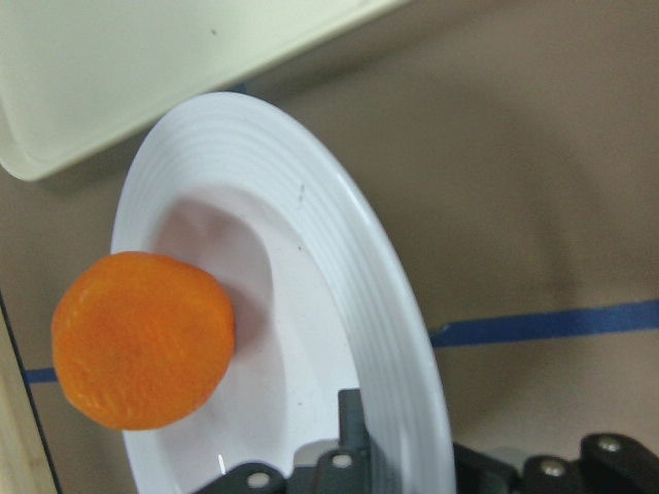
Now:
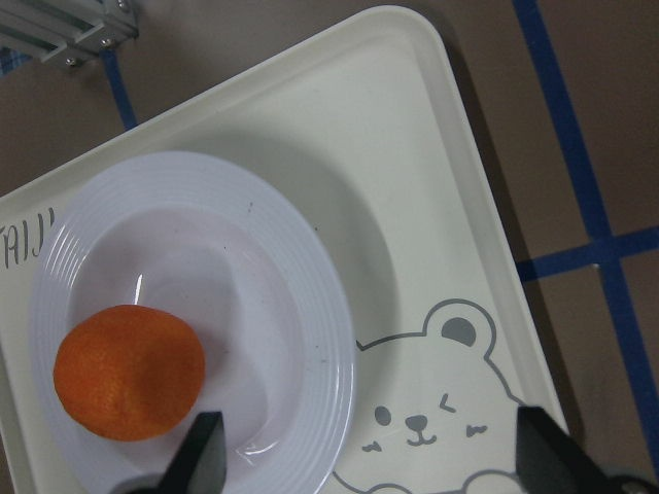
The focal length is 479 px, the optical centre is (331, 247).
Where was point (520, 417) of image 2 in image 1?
on the gripper
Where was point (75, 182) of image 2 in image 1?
out of view
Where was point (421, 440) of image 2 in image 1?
out of view
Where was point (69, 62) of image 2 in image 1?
out of view
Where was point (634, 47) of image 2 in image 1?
out of view
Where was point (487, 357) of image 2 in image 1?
out of view
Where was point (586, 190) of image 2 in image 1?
out of view
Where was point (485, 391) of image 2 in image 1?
out of view
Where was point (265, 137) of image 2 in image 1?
out of view
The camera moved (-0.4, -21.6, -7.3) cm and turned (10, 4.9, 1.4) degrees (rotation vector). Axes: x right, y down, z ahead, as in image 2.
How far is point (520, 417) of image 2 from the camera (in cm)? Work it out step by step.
Same point in image 1: it moves with the camera, so can't triangulate
Depth by eye ≈ 14.2 cm
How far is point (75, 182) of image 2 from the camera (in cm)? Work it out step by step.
Same point in image 1: out of view, so can't triangulate
Depth by eye ≈ 33.1 cm
